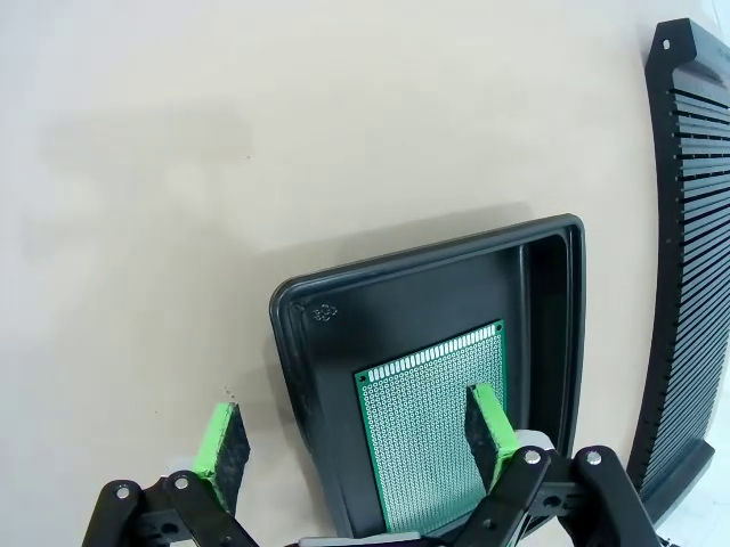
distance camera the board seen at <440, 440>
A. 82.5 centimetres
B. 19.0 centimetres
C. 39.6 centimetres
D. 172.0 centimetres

B. 19.0 centimetres

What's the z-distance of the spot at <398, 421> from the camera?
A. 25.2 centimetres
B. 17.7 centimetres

B. 17.7 centimetres

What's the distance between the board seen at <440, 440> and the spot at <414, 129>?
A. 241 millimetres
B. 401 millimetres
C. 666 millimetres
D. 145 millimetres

D. 145 millimetres

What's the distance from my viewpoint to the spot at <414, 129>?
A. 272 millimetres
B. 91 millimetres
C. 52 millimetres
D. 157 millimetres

D. 157 millimetres

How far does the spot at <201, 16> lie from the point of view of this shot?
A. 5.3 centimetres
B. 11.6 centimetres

B. 11.6 centimetres

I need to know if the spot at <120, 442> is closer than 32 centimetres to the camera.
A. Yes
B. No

A. Yes

